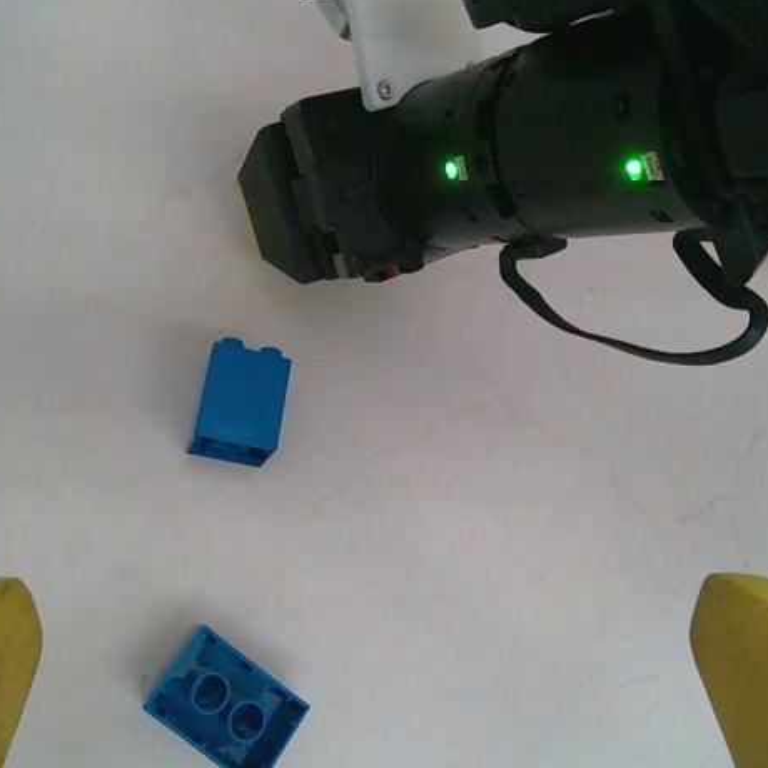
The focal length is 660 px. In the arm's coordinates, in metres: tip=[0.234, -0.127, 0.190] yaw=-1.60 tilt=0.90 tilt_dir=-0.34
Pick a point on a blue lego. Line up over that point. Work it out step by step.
Blue lego: at (216, 700)
Spot straight below the gripper: (208, 627)
Error right in the picture ~ 0.004 m
Error up in the picture ~ -0.023 m
Picture right, in the arm's axes = (cos(yaw), sin(yaw)) = (cos(-1.60), sin(-1.60)) = (-0.029, -1.000)
Picture up, in the arm's axes = (-sin(yaw), cos(yaw)) = (1.000, -0.029)
Move = error right * picture right + error up * picture up = 0.004 * (-0.029, -1.000) + (-0.023) * (1.000, -0.029) = (-0.023, -0.003) m
New position = tip + move = (0.234, -0.127) + (-0.023, -0.003) = (0.211, -0.130) m
Length of the move = sqrt((-0.023)**2 + (-0.003)**2) = 0.023 m
Lined up before moving (within 0.02 m)? 0.023 >= 0.02, so no
